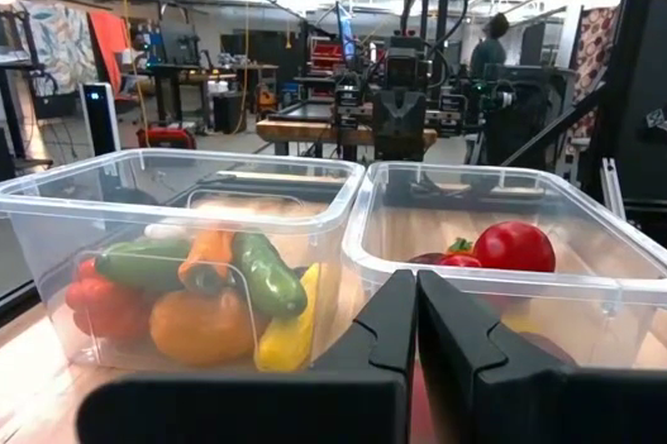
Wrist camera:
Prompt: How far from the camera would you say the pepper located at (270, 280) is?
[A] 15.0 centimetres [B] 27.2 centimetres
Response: [B]

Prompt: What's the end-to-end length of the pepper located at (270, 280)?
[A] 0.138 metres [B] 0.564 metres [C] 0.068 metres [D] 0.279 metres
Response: [C]

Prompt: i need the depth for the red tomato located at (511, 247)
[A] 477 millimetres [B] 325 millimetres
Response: [B]

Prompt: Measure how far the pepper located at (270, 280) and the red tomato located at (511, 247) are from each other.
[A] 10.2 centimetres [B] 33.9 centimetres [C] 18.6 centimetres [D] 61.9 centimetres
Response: [C]

